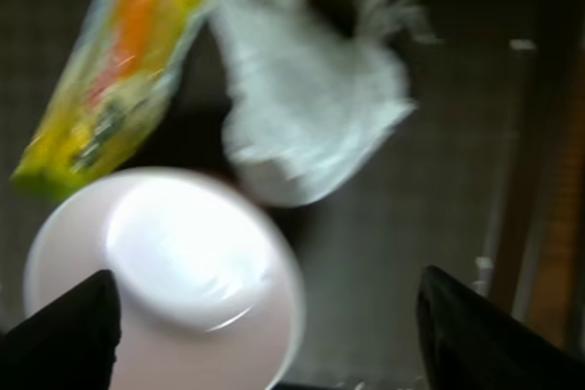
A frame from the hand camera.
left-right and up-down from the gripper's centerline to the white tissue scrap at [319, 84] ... right 0.023 m, then up 0.022 m
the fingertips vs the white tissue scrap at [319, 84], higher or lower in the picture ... lower
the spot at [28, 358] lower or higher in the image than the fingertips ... lower
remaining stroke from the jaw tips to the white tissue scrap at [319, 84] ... 0.098 m
